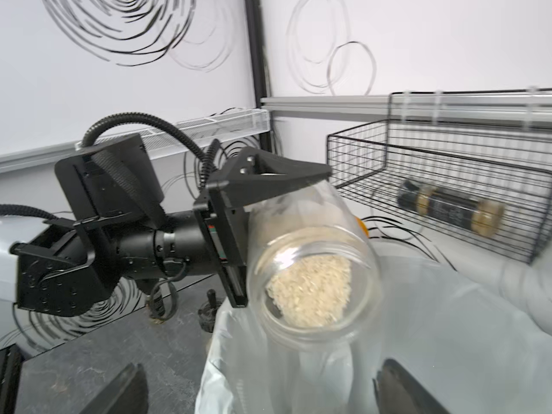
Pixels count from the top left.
How far off is the point at x=457, y=260 from whoever took this picture? Give it in centimeters. Answer: Approximately 53.9 cm.
Give the depth of the point at x=314, y=25 relative to the camera. Give it in centimeters. Answer: The camera is 63.9 cm from the point at x=314, y=25.
I want the depth gap: how far behind the point at x=376, y=88 is the point at x=284, y=56? Give it in centimeters. Answer: I'd say 17.7 cm.
